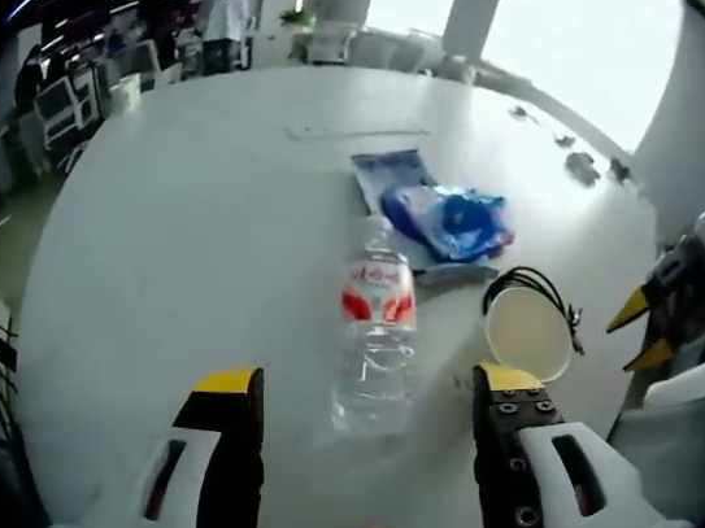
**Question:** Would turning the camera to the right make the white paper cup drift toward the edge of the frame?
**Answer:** no

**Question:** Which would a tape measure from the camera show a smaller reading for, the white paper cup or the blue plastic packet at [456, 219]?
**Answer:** the white paper cup

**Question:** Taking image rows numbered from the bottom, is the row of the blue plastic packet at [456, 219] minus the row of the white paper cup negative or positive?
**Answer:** positive

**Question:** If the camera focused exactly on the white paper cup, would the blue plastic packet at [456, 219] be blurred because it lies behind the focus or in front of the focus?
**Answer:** behind the focus

